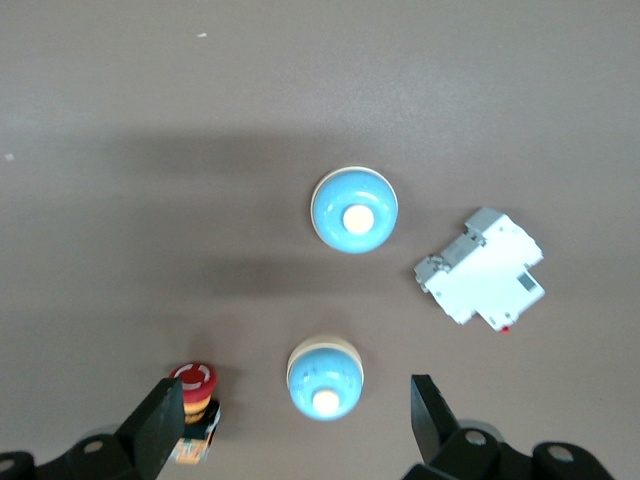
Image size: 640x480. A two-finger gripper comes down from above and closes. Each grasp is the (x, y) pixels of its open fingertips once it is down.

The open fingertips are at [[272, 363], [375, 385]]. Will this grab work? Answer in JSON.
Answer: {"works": true}

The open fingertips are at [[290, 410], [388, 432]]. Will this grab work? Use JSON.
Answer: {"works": false, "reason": "slips"}

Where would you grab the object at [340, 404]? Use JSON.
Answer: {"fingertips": [[276, 375], [374, 374]]}

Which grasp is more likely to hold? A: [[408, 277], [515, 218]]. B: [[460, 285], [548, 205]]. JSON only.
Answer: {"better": "A", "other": "finger_hits_object"}

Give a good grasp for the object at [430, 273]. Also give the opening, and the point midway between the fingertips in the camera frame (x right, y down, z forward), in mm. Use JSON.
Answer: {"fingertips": [[440, 312], [522, 225]], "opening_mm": 90, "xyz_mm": [121, 22, 296]}

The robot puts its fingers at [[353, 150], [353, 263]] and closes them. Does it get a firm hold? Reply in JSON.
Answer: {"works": true}

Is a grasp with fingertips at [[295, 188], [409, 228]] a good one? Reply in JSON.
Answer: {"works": true}

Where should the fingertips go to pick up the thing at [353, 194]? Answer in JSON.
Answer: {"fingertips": [[302, 233], [404, 185]]}

